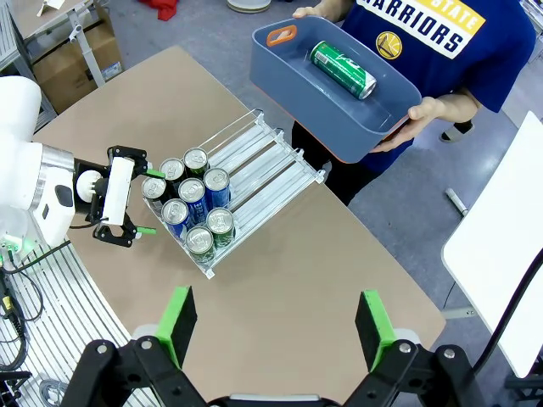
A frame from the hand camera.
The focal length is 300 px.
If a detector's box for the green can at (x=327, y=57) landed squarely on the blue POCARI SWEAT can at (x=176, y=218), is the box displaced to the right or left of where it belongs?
Left.

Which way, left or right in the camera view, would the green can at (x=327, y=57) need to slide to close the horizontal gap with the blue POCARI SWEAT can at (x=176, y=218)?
Left.

